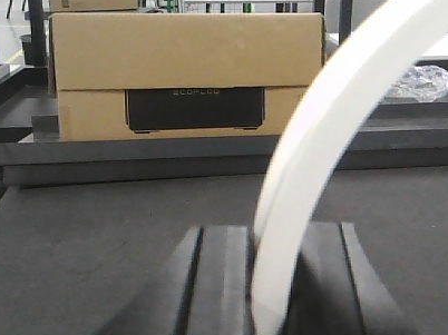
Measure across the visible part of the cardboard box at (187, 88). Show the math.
Actual size ~ 21.0 cm
Opposite edges: (187, 13), (187, 136)
Size in pixels = 136 - 13 = 123 px
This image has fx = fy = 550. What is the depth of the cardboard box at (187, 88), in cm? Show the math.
Depth = focal length * actual size / size in pixels = 550 * 21.0 / 123 = 93.9 cm
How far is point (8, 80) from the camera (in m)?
1.63
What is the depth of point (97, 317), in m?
0.63
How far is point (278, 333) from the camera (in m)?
0.09
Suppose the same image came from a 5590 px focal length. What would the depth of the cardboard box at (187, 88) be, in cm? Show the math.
Depth = focal length * actual size / size in pixels = 5590 * 21.0 / 123 = 954.4 cm
